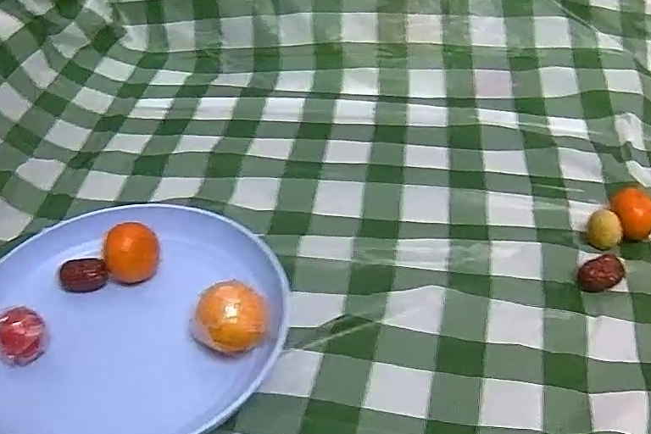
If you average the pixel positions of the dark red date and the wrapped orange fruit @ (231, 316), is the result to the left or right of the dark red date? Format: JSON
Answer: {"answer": "right"}
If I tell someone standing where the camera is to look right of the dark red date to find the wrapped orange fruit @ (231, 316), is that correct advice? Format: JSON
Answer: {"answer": "yes"}
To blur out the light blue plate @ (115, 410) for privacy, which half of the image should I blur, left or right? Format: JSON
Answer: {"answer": "left"}
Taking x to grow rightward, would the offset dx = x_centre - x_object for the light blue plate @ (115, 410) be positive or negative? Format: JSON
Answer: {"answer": "positive"}
